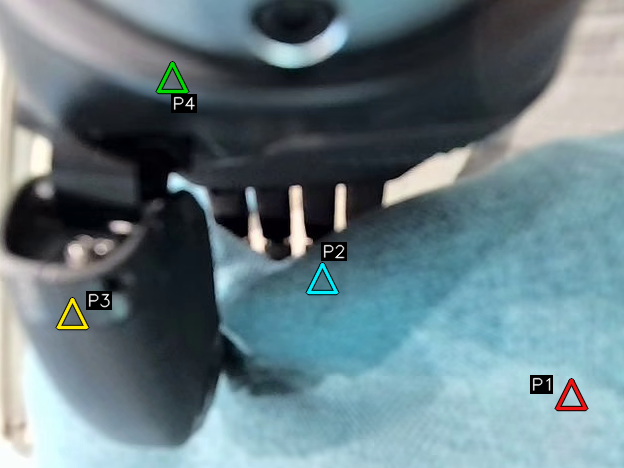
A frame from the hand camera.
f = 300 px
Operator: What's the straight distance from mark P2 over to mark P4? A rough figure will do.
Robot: Around 6 cm.
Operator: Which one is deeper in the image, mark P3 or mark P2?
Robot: Mark P2.
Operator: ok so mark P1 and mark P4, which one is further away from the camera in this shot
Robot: Mark P1.
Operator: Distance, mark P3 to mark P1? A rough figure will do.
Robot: Around 11 cm.
